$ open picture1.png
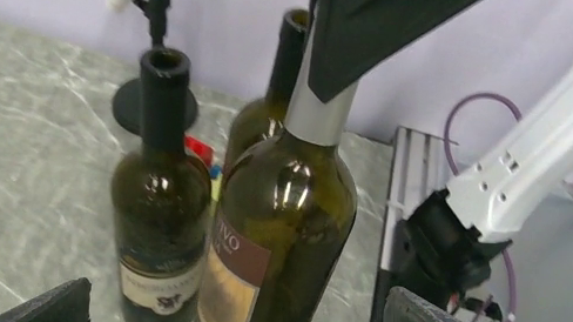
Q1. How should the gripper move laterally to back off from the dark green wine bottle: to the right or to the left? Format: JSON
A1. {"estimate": "right"}

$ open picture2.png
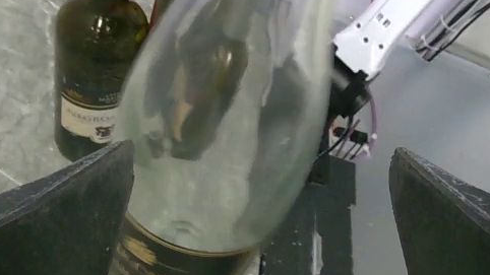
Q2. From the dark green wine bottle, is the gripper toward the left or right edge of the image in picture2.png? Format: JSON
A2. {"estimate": "right"}

